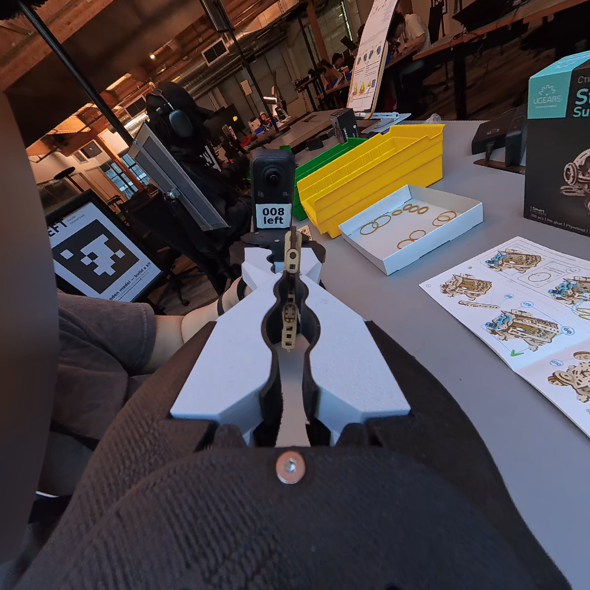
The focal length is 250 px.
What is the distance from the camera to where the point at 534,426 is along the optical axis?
0.197 metres

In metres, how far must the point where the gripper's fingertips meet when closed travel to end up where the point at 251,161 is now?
0.149

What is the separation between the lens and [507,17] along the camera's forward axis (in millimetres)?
1527

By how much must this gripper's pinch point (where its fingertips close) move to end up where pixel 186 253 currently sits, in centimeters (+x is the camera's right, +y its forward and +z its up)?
(-51.7, 102.5, 18.2)

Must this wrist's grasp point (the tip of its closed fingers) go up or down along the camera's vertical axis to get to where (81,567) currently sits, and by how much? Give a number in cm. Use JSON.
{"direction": "down", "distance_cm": 5.6}

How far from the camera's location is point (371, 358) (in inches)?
3.13

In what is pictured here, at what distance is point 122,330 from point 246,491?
423 millimetres

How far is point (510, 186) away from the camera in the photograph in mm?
414

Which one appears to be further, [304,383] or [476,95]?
[476,95]

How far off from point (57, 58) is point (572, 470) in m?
6.234

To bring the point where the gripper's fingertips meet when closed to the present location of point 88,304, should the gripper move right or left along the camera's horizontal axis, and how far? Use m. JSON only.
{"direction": "left", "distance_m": 0.302}

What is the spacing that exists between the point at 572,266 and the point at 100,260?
956 mm

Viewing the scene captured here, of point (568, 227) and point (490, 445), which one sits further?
point (568, 227)

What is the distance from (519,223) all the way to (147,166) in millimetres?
904

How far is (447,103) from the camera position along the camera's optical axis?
332.5 cm

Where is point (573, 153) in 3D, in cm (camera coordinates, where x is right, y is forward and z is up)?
(28.8, 25.6, 14.6)

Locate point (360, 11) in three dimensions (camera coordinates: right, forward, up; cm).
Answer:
(127.7, 481.7, 552.2)

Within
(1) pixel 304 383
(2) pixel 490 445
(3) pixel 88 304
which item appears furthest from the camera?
(3) pixel 88 304

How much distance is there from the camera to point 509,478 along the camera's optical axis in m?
0.184

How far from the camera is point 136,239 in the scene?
0.778m

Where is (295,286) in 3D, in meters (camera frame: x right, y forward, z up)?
(0.000, 0.126, 0.004)

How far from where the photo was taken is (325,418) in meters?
0.072

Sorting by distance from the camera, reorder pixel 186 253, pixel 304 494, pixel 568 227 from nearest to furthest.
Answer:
1. pixel 304 494
2. pixel 568 227
3. pixel 186 253

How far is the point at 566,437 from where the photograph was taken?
0.607 feet

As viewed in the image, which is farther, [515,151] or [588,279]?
[515,151]

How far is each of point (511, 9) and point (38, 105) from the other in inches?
234.11

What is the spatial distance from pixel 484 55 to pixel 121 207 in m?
5.629
